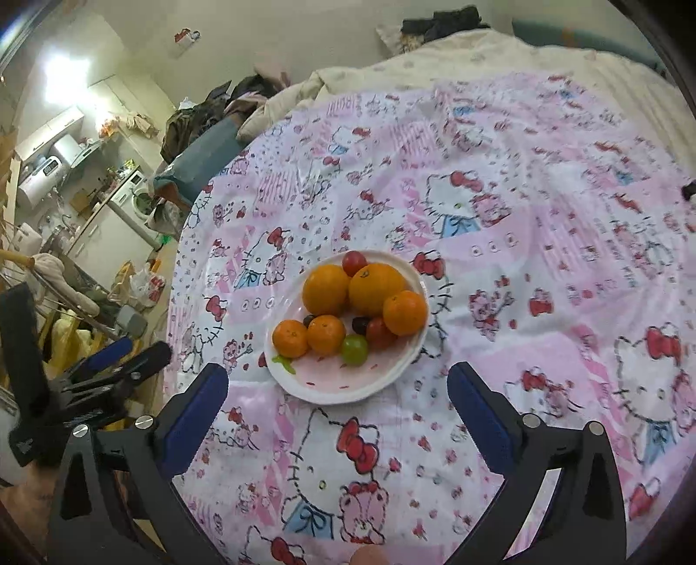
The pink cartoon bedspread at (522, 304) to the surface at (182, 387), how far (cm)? 44.6 centimetres
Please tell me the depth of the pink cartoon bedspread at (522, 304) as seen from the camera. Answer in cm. 22.6 centimetres
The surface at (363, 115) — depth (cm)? 59.3 centimetres
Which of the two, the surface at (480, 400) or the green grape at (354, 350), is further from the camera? the green grape at (354, 350)
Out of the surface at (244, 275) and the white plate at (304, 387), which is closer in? the white plate at (304, 387)
